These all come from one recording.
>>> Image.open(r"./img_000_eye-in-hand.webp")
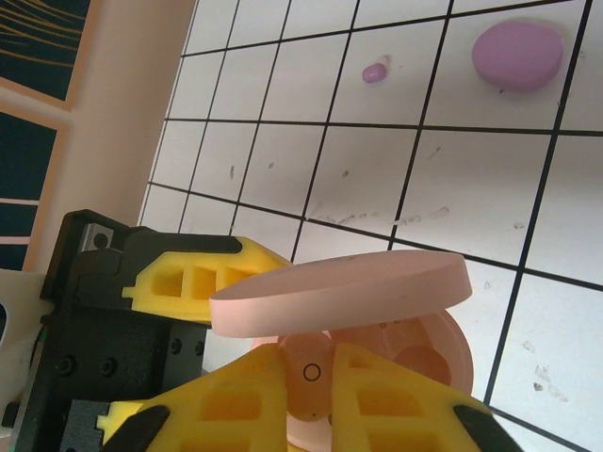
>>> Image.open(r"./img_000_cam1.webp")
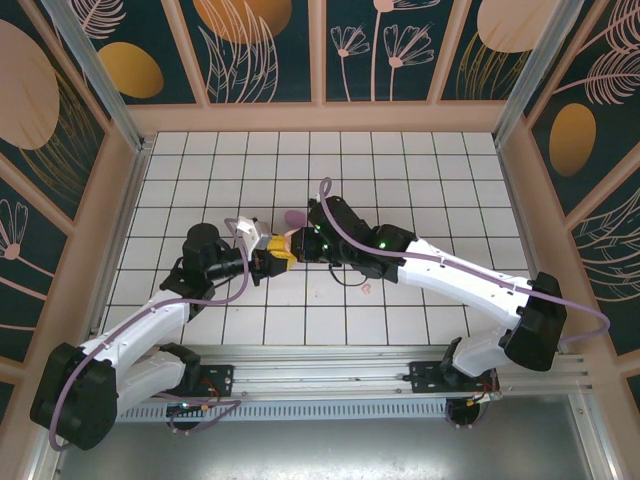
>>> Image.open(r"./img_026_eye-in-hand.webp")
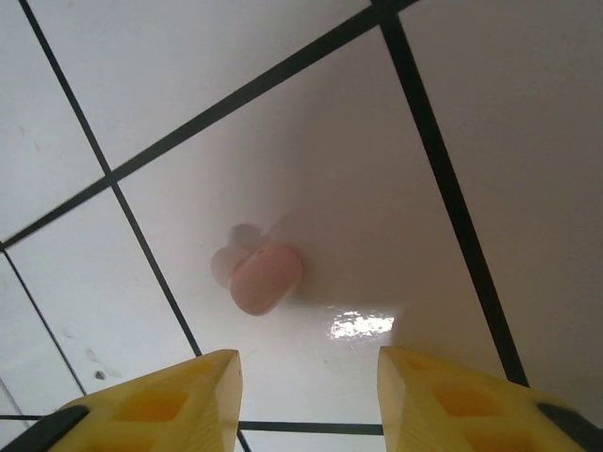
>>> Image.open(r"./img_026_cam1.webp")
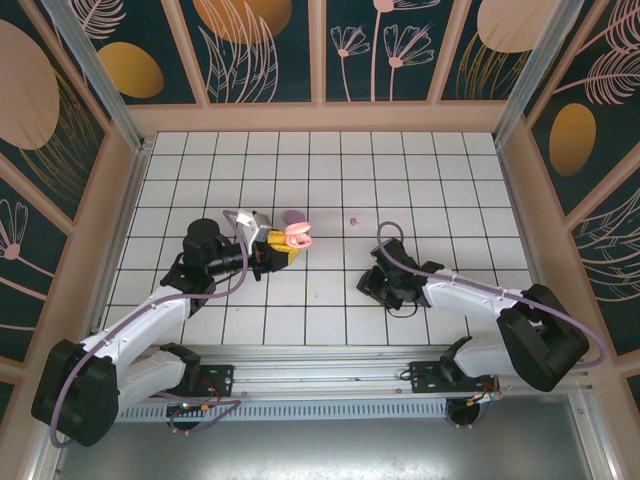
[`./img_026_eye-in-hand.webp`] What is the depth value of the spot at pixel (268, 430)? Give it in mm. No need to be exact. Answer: 131
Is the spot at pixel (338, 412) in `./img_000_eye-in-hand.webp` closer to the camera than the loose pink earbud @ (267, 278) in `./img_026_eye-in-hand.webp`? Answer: yes
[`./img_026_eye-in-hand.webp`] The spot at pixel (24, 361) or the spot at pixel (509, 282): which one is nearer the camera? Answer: spot at pixel (509, 282)
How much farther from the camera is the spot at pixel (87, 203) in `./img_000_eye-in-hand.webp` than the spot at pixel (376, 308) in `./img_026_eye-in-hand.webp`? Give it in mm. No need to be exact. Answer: 479
